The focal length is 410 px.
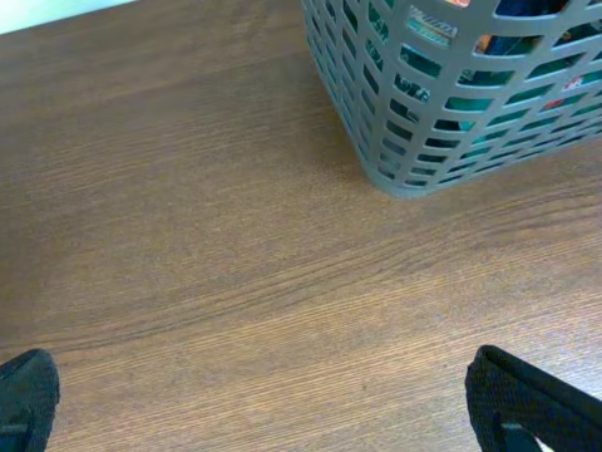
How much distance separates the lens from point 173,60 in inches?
17.79

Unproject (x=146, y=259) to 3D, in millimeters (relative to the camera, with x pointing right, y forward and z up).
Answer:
(-142, 364, -30)

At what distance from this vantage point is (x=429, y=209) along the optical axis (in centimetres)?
38.4

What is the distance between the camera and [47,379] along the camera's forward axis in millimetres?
86

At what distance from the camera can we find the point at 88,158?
15.91 inches

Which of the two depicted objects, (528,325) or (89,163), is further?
(89,163)

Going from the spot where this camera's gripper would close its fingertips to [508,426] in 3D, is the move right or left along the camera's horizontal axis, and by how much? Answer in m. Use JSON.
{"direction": "right", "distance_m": 0.049}

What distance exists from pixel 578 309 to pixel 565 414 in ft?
1.11

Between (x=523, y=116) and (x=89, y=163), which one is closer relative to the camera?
(x=523, y=116)

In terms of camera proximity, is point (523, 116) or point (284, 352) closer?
point (523, 116)

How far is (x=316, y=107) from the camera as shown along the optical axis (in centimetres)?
42.7

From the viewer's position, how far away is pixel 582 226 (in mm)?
378

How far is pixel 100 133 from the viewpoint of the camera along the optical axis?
1.363ft

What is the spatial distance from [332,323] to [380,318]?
0.04 m

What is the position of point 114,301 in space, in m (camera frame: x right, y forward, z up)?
(-0.166, 0.349, -0.067)

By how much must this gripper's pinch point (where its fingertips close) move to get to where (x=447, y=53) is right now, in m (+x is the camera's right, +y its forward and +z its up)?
(0.074, 0.095, 0.112)

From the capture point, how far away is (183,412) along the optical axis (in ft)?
1.04

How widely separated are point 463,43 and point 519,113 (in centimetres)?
9.1

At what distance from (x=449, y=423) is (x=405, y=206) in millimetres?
183

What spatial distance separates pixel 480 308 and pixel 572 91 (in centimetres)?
18.3

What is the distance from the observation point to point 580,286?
14.07 inches

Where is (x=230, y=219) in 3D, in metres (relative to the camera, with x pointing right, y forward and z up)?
(-0.067, 0.379, 0.007)

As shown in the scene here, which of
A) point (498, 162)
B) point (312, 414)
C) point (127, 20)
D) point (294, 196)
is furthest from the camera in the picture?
point (127, 20)

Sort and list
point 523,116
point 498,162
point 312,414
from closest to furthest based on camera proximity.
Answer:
point 523,116 → point 312,414 → point 498,162

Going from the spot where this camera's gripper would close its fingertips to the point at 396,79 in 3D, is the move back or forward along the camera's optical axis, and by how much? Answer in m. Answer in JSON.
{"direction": "forward", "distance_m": 0.137}

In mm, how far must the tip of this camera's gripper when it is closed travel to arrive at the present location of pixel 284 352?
250

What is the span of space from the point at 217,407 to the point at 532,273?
11.30 inches
